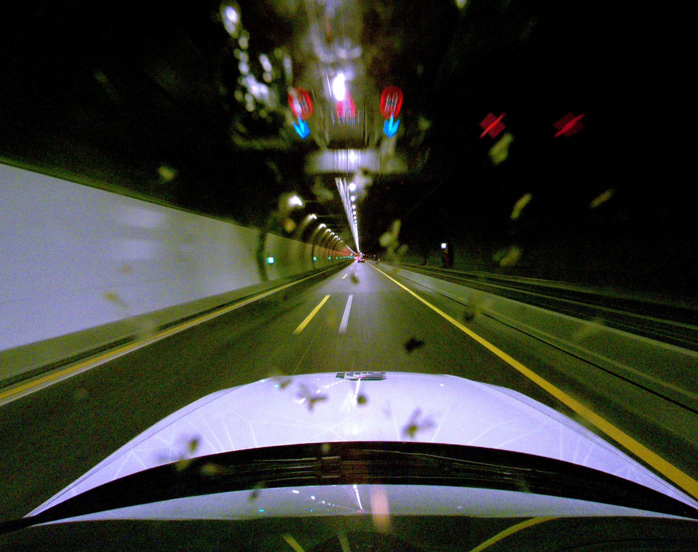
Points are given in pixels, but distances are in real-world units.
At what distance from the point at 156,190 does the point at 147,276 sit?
2.39 meters

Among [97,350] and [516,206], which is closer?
[97,350]

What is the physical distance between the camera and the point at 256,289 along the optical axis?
46.1 ft

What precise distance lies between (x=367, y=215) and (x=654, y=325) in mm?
42623

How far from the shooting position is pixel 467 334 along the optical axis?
5972 millimetres

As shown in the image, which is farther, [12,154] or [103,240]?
[103,240]

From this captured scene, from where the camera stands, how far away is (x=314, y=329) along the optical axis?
22.0 feet

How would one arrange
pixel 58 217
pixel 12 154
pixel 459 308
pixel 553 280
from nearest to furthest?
pixel 12 154, pixel 58 217, pixel 459 308, pixel 553 280

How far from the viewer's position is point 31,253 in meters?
5.73

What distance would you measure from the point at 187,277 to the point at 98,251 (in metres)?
3.54

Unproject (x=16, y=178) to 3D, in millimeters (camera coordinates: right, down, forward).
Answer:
(-5656, -1658, 5261)

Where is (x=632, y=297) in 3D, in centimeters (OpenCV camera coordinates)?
(953, 71, 1007)

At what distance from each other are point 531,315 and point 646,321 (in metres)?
3.30

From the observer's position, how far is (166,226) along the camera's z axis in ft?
31.1

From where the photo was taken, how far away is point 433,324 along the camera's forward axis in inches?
267

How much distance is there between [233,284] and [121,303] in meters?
6.53

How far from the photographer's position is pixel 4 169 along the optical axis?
5.07 m

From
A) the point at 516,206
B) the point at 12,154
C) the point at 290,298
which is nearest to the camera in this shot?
the point at 12,154

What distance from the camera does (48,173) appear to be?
18.7 ft

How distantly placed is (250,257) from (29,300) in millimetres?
11423

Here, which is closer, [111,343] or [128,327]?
[111,343]

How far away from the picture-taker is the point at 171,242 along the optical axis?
32.2 feet

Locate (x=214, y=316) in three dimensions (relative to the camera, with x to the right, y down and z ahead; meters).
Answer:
(-3.53, 1.03, 8.24)
